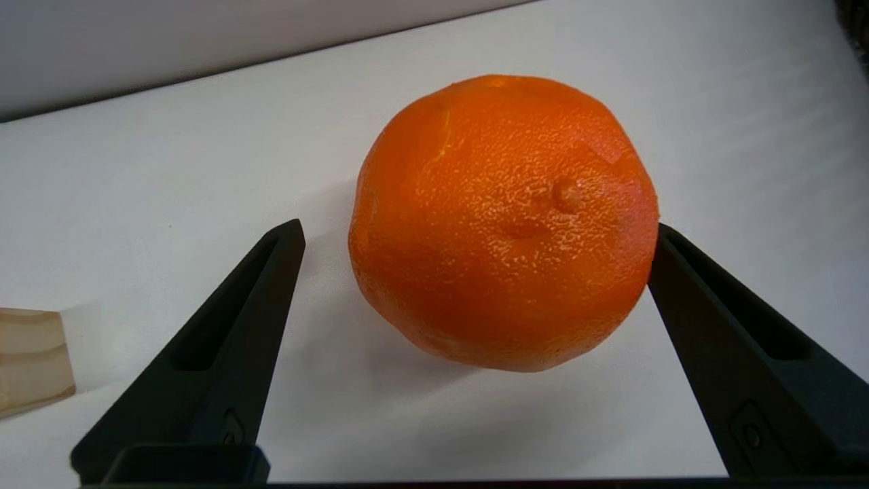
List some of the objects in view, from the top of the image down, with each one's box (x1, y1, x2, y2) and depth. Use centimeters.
- orange fruit: [348, 75, 659, 372], 7.8 cm
- wooden block: [0, 308, 75, 418], 11.1 cm

